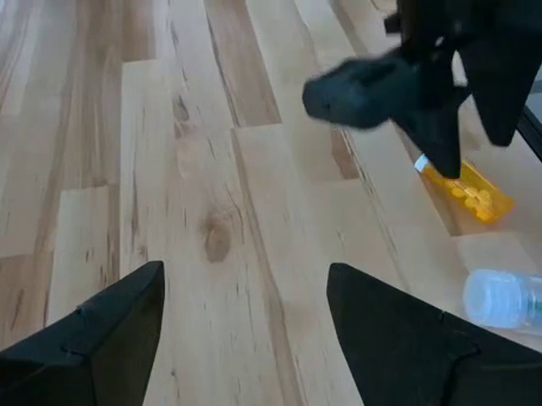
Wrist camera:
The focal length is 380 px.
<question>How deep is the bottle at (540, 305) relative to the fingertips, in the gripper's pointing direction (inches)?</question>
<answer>3.3 in</answer>
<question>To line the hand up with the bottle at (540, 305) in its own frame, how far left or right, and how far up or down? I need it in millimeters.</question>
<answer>167 mm to the right; 63 mm down</answer>
